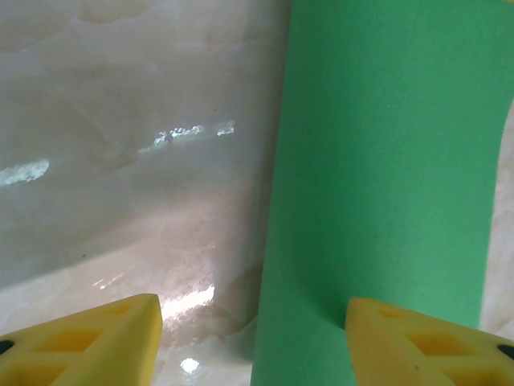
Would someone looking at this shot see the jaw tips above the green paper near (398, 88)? No.
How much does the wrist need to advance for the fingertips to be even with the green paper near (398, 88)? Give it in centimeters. The green paper near (398, 88): 2.7 centimeters.
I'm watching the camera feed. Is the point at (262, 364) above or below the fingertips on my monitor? In the 2D image, the point at (262, 364) is below the fingertips.
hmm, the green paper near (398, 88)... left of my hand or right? Looks like right.
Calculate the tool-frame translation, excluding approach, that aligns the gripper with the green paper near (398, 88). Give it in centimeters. The gripper should go 4.2 centimeters to the right and 6.0 centimeters up.
